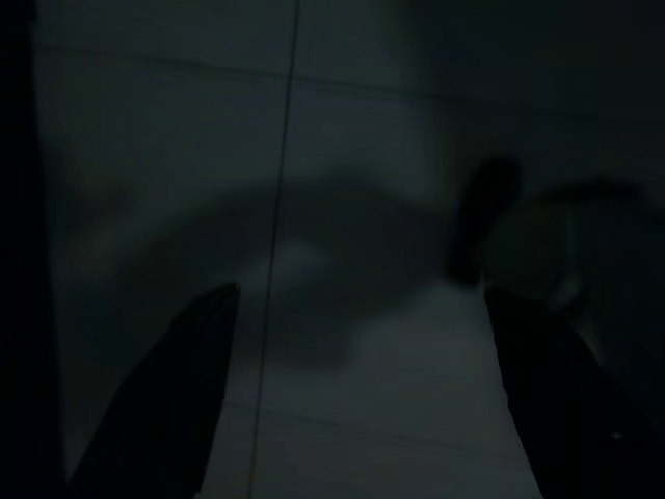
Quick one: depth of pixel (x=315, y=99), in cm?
55.5 centimeters.
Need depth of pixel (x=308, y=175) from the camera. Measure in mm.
581 millimeters.
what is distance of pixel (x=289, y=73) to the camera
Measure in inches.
21.7 inches.
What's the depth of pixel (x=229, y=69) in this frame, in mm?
563 millimeters.
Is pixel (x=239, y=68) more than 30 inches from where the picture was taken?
No.
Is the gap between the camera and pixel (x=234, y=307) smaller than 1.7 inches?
No.
